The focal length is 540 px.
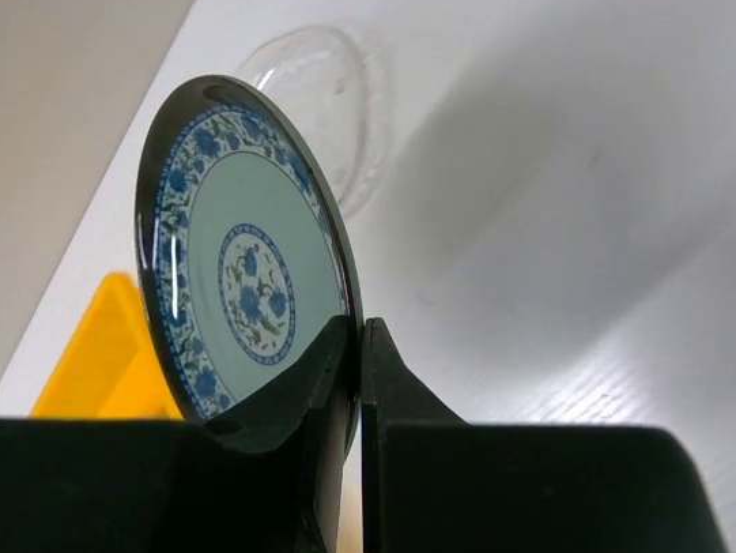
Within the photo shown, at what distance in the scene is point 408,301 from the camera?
32.1 cm

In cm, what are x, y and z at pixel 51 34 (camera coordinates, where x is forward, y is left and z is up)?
(43.8, 26.4, 20.1)

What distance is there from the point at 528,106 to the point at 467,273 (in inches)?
3.74

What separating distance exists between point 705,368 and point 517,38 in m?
0.190

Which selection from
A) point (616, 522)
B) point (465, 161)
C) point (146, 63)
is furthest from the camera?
point (146, 63)

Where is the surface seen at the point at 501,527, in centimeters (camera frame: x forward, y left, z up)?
(3.0, -0.7, -1.4)

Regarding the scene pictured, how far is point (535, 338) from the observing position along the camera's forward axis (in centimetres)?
27.3

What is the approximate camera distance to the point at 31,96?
465 mm

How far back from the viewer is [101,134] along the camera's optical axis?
1.733 feet

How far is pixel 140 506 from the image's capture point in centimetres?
3.1

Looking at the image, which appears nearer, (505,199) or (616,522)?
(616,522)

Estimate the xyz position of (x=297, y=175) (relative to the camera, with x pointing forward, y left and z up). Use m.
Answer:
(0.165, 0.022, 0.031)

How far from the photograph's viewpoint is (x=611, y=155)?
9.98 inches

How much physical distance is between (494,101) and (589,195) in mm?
77

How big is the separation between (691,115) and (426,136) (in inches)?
5.50

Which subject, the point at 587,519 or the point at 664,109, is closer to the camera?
the point at 587,519

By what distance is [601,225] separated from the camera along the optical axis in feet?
0.836

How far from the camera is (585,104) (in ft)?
0.859

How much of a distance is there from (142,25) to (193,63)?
60 millimetres

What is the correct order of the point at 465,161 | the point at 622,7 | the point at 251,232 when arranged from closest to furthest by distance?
the point at 251,232, the point at 622,7, the point at 465,161

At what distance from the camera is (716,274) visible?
0.225 metres

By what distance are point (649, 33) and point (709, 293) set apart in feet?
0.409

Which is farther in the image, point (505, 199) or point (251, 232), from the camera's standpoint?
point (505, 199)
